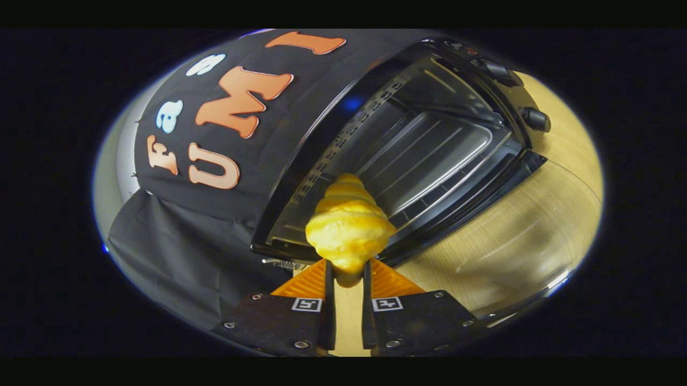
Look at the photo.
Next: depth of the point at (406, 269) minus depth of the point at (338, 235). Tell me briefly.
11.9 centimeters behind.
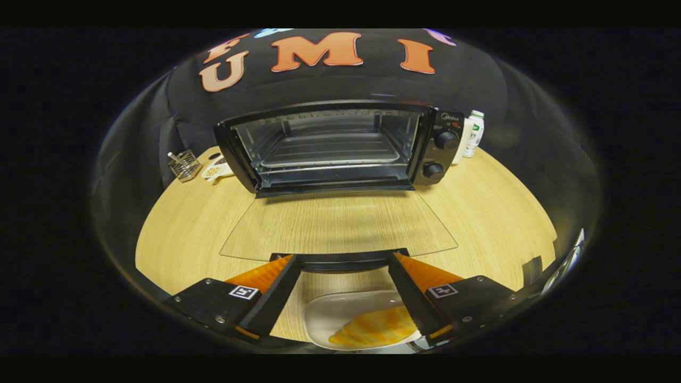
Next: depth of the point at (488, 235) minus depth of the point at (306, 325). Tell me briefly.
7.9 centimeters behind.
